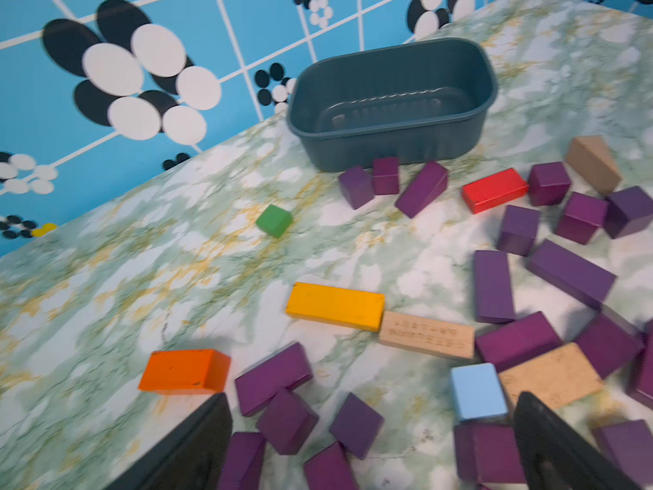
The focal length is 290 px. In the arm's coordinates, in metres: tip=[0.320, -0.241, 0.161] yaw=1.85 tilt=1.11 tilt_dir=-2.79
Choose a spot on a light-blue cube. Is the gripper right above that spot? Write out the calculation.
Light-blue cube: at (477, 387)
Where the gripper would land: (396, 443)
Error right in the image ≈ 0.060 m
Error up in the image ≈ 0.028 m
Image right, in the arm's axes = (cos(yaw), sin(yaw)) = (cos(1.85), sin(1.85)) = (-0.276, 0.961)
Image up, in the arm's axes = (-sin(yaw), cos(yaw)) = (-0.961, -0.276)
Move = error right · image right + error up · image up = 0.060 · (-0.276, 0.961) + 0.028 · (-0.961, -0.276) = (-0.043, 0.050) m
Target = tip + move = (0.320, -0.241) + (-0.043, 0.050) = (0.277, -0.191) m
Length of the move = √((-0.043)² + 0.050²) = 0.066 m
Lined up (within 0.02 m)? 0.066 ≥ 0.02, so no
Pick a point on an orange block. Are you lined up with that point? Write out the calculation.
Orange block: at (192, 371)
Where the gripper would land: (396, 443)
Error right in the image ≈ -0.161 m
Error up in the image ≈ 0.047 m
Image right, in the arm's axes = (cos(yaw), sin(yaw)) = (cos(1.85), sin(1.85)) = (-0.276, 0.961)
Image up, in the arm's axes = (-sin(yaw), cos(yaw)) = (-0.961, -0.276)
Move = error right · image right + error up · image up = -0.161 · (-0.276, 0.961) + 0.047 · (-0.961, -0.276) = (-0.001, -0.168) m
Target = tip + move = (0.320, -0.241) + (-0.001, -0.168) = (0.319, -0.409) m
Length of the move = √((-0.001)² + (-0.168)²) = 0.168 m
Lined up (within 0.02 m)? 0.168 ≥ 0.02, so no
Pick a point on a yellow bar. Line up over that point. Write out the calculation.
Yellow bar: at (327, 305)
Where the gripper would land: (396, 443)
Error right in the image ≈ -0.055 m
Error up in the image ≈ 0.100 m
Image right, in the arm's axes = (cos(yaw), sin(yaw)) = (cos(1.85), sin(1.85)) = (-0.276, 0.961)
Image up, in the arm's axes = (-sin(yaw), cos(yaw)) = (-0.961, -0.276)
Move = error right · image right + error up · image up = -0.055 · (-0.276, 0.961) + 0.100 · (-0.961, -0.276) = (-0.081, -0.080) m
Target = tip + move = (0.320, -0.241) + (-0.081, -0.080) = (0.239, -0.321) m
Length of the move = √((-0.081)² + (-0.080)²) = 0.114 m
Lined up before moving (within 0.02 m)? 0.114 ≥ 0.02, so no
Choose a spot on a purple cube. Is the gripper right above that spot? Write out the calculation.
Purple cube: at (520, 222)
Where the gripper would land: (396, 443)
Error right in the image ≈ 0.125 m
Error up in the image ≈ 0.154 m
Image right, in the arm's axes = (cos(yaw), sin(yaw)) = (cos(1.85), sin(1.85)) = (-0.276, 0.961)
Image up, in the arm's axes = (-sin(yaw), cos(yaw)) = (-0.961, -0.276)
Move = error right · image right + error up · image up = 0.125 · (-0.276, 0.961) + 0.154 · (-0.961, -0.276) = (-0.182, 0.078) m
Target = tip + move = (0.320, -0.241) + (-0.182, 0.078) = (0.138, -0.163) m
Length of the move = √((-0.182)² + 0.078²) = 0.198 m
Lined up (within 0.02 m)? 0.198 ≥ 0.02, so no
